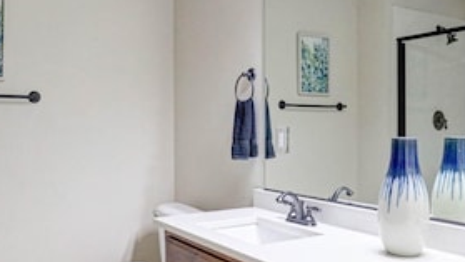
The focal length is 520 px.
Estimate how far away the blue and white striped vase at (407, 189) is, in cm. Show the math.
Edges: (404, 136), (403, 257)
Physical size ≈ 36.0 cm
Size in pixels = √((404 - 403)² + (257 - 136)²) = 121 px
Depth = focal length × physical size / size in pixels = 520 × 36.0 / 121 = 154.7 cm
